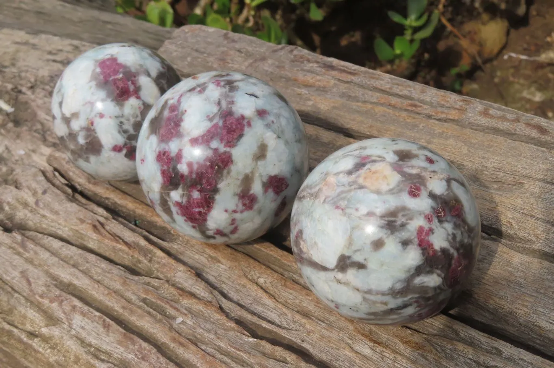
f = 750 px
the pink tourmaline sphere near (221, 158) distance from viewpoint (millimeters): 252
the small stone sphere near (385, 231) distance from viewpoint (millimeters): 232
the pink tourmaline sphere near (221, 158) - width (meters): 0.058
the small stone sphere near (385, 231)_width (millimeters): 60
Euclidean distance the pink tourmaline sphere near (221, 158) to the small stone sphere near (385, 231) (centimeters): 6.0
